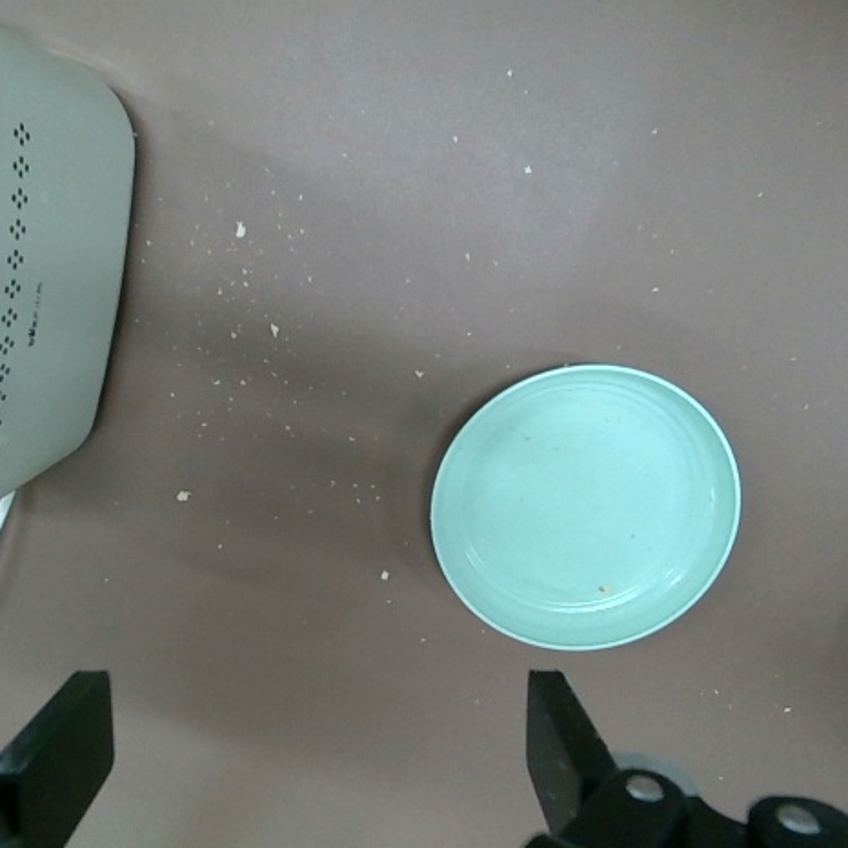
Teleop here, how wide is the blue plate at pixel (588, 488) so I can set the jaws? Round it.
20 centimeters
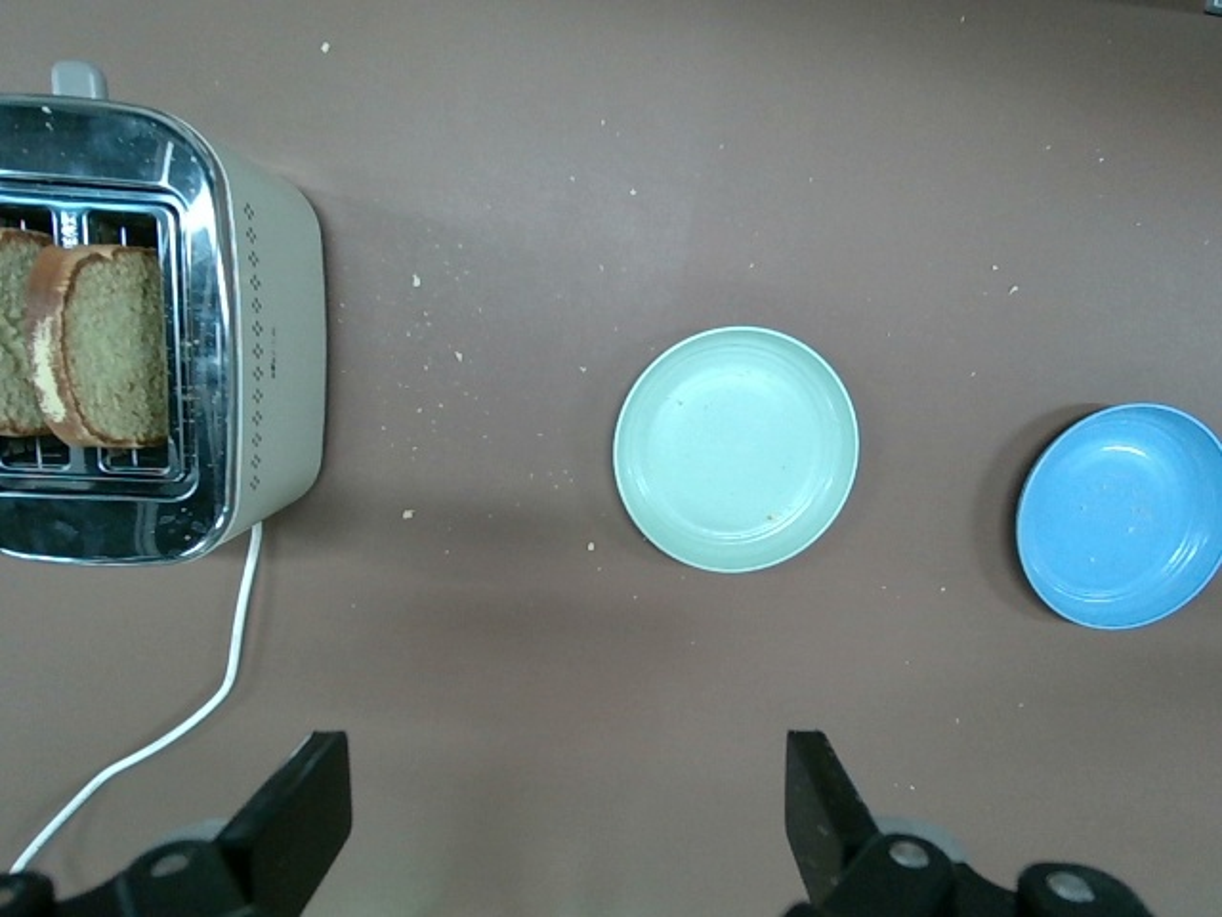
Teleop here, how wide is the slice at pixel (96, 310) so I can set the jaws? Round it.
7 centimeters
